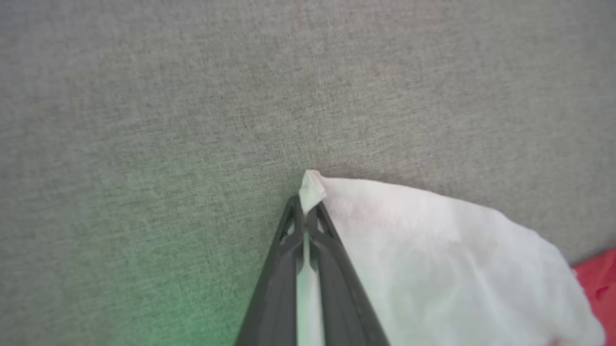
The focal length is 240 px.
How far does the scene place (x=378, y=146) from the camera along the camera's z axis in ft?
0.342

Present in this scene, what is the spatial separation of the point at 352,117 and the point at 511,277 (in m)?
0.111

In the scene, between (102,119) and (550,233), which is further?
(550,233)

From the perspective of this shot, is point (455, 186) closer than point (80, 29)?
No

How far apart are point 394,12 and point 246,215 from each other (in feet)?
0.359

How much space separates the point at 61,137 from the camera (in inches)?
3.27

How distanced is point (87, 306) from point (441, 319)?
0.494ft

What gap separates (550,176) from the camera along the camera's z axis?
4.92 inches

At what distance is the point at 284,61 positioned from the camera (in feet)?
0.310

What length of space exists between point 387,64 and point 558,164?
11.7 cm

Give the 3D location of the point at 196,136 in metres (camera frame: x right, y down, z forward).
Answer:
(-0.042, -0.011, 0.091)

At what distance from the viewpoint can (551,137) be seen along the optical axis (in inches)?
4.88

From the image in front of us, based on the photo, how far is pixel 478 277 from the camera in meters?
0.109

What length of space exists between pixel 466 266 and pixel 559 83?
0.383 feet

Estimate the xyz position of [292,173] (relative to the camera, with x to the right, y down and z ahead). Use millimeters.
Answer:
(-6, 3, 98)

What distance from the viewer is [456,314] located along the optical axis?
10.6cm

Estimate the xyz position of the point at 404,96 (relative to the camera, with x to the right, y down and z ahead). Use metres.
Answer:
(0.044, -0.031, 0.105)

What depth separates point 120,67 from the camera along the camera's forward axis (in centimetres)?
8.5

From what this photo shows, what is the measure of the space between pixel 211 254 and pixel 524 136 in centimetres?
16.4

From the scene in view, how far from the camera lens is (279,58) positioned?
0.309 ft
